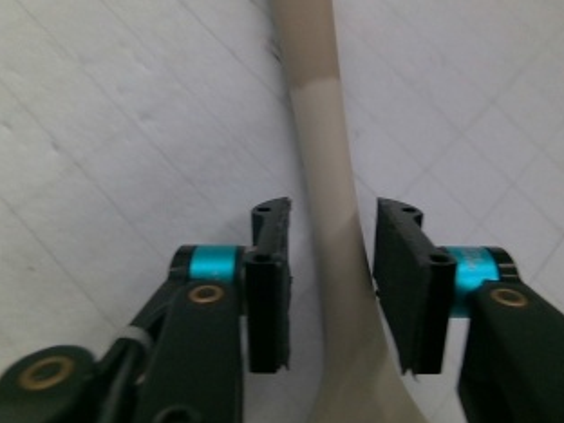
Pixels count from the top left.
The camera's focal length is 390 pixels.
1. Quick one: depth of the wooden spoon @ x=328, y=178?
That's 9.8 centimetres.
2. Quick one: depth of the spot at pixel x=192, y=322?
That's 6.0 centimetres.
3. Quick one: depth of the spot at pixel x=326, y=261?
That's 9.6 centimetres.
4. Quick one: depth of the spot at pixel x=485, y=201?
That's 12.7 centimetres.
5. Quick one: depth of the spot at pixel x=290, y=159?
That's 12.1 centimetres.
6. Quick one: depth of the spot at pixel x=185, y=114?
That's 12.0 centimetres.
